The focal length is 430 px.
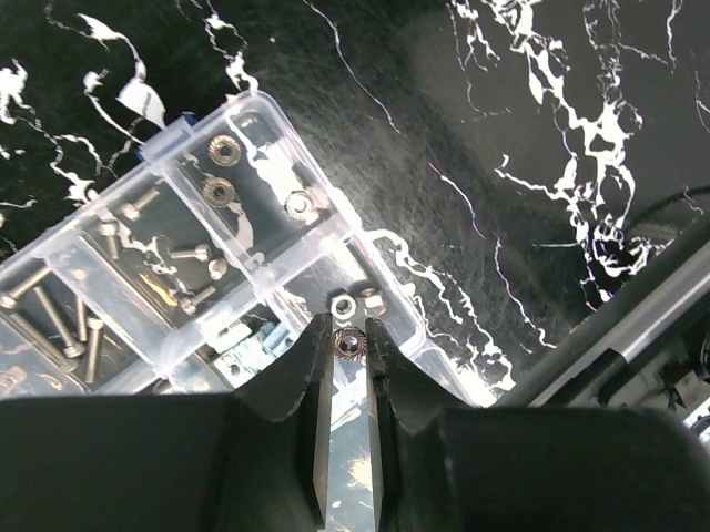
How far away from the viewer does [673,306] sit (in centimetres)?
29.3

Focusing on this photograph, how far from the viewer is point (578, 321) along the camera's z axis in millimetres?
276

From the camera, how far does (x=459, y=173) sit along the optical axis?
0.228 meters

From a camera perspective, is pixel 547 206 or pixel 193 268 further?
pixel 547 206

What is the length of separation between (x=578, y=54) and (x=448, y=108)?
7.9 centimetres

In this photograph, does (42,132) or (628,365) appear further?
(628,365)

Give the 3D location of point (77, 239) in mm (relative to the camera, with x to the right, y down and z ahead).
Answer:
(-120, -13, 184)

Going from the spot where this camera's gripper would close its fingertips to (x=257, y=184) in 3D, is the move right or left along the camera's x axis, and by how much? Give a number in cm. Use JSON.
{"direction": "left", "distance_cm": 4.5}

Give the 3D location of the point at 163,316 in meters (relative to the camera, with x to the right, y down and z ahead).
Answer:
(-0.093, 0.022, 0.207)

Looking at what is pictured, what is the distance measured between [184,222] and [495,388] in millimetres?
207

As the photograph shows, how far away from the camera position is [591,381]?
0.293 meters

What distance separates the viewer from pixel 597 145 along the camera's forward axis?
0.245 m

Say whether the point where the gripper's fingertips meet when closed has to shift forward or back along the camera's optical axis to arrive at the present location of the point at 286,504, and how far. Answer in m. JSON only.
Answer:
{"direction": "back", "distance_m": 0.086}

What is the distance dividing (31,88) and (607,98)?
279 millimetres

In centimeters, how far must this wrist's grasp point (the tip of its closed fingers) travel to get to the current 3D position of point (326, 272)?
7.8

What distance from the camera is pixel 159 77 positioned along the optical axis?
18.2 centimetres

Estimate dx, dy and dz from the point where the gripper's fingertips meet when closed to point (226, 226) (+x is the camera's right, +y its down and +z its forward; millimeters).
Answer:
(-60, -40, 55)

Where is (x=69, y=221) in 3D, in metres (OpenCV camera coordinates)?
(-0.120, -0.021, 0.179)

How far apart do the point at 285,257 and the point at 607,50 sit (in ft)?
0.673

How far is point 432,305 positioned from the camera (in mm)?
245

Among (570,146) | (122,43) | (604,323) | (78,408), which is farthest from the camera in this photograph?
(604,323)

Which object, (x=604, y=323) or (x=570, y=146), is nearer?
(x=570, y=146)

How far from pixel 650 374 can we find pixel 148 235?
1.066 feet

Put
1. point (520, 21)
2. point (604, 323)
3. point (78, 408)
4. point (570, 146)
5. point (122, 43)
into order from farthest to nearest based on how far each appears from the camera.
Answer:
point (604, 323) > point (570, 146) > point (520, 21) > point (122, 43) > point (78, 408)

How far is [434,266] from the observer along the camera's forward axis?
239mm

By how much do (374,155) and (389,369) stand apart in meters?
0.143

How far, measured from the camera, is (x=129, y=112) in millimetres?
182
